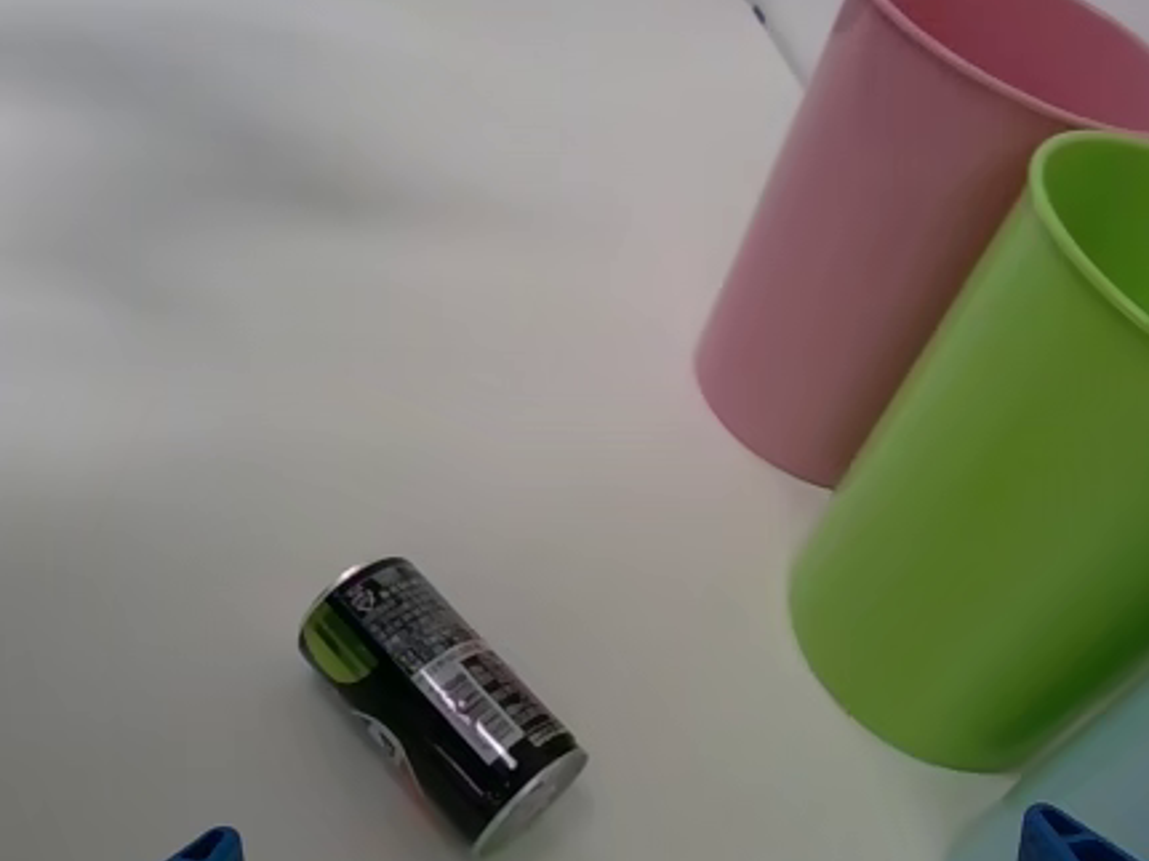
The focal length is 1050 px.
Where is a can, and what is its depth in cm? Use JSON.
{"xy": [435, 702], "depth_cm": 35.4}
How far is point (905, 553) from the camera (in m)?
0.42
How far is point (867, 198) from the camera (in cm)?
45.3
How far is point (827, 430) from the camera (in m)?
0.53
